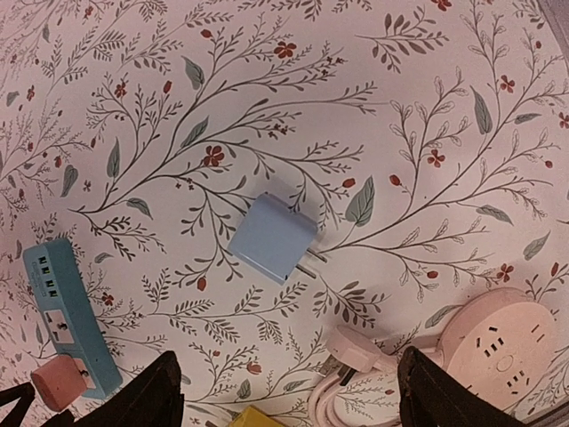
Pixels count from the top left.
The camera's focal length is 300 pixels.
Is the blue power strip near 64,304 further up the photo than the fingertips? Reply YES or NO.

YES.

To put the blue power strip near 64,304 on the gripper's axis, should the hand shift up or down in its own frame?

It's down.

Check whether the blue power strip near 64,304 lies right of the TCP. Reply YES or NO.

NO

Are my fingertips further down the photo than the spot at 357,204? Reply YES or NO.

YES.

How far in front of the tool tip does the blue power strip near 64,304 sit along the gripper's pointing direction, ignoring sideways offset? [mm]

Around 94 millimeters to go.

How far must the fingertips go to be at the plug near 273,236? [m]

I'd put it at 0.093 meters.

